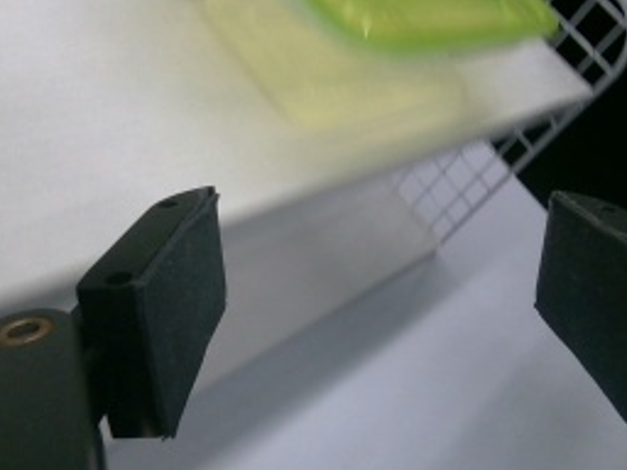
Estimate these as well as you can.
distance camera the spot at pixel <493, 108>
approximately 27.9 cm
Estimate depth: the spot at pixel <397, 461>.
approximately 36.3 cm
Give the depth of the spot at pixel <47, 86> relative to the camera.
approximately 17.2 cm
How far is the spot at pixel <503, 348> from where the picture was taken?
approximately 46.7 cm
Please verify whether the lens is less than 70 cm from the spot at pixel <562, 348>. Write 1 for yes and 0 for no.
1
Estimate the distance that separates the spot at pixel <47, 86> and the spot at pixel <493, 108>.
approximately 21.0 cm
